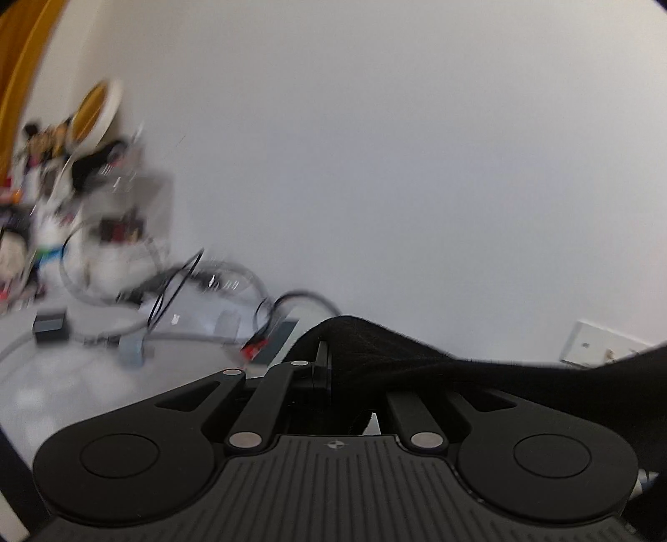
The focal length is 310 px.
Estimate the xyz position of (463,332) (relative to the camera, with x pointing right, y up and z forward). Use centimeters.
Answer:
(23.6, -10.3, 52.9)

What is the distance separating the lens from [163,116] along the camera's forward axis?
577 millimetres

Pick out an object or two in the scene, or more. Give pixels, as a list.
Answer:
- black fleecy garment [375,355]

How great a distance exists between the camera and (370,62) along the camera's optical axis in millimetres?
448

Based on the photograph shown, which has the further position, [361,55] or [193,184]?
[193,184]

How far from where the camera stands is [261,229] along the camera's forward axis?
1.908 ft

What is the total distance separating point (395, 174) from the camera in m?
0.490

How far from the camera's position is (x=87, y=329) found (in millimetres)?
355

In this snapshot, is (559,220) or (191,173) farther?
(191,173)

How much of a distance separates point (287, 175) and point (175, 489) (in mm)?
549

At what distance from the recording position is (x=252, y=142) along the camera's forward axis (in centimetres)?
54.0

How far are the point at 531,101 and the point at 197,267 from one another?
720 mm

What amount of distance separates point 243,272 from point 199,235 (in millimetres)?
133

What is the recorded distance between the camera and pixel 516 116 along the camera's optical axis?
0.405 meters

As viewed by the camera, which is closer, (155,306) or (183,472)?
(183,472)

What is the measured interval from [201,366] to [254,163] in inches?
14.85

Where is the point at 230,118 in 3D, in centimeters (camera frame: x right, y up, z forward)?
(-20.7, 31.3, 53.9)

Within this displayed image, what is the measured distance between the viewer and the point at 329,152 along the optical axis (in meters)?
0.509
